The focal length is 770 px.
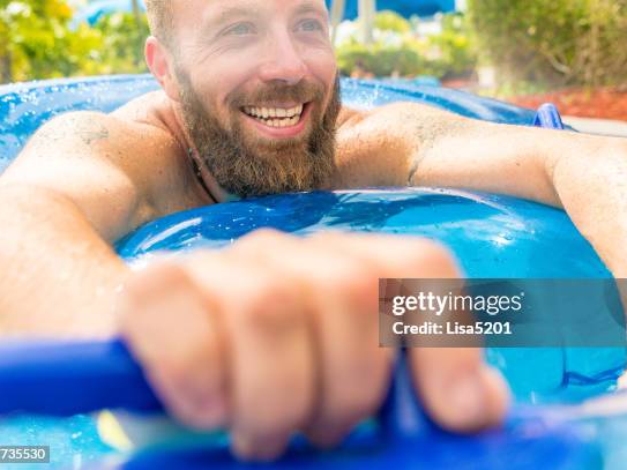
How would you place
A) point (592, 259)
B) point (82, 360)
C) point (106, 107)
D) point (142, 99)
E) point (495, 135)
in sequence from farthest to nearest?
point (106, 107) > point (142, 99) > point (495, 135) > point (592, 259) > point (82, 360)

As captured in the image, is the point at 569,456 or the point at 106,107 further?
the point at 106,107

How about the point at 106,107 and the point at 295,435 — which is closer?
the point at 295,435

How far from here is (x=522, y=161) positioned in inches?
72.9

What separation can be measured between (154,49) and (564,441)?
1.99 metres

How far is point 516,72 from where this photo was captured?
28.9 feet

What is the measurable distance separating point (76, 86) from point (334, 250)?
2937 millimetres

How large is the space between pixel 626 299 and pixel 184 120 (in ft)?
4.34

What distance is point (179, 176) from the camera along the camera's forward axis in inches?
82.5

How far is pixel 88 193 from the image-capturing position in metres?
1.45

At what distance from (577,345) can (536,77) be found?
7.90 meters

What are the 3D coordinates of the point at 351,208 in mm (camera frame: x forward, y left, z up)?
(1740, -87, 60)

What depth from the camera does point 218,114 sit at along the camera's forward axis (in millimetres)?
2051

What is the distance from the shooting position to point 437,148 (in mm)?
2136

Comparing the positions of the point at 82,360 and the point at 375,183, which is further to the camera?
the point at 375,183

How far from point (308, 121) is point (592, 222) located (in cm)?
83

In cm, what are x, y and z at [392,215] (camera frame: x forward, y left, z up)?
(168, -17, 4)

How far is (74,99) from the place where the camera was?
10.0 feet

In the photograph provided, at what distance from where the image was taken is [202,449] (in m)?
0.51

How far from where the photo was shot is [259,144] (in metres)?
2.01

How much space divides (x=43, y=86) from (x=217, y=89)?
55.6 inches

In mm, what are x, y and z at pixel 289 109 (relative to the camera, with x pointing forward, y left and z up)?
(2029, 64, 333)

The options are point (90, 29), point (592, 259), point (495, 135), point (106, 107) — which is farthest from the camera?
point (90, 29)
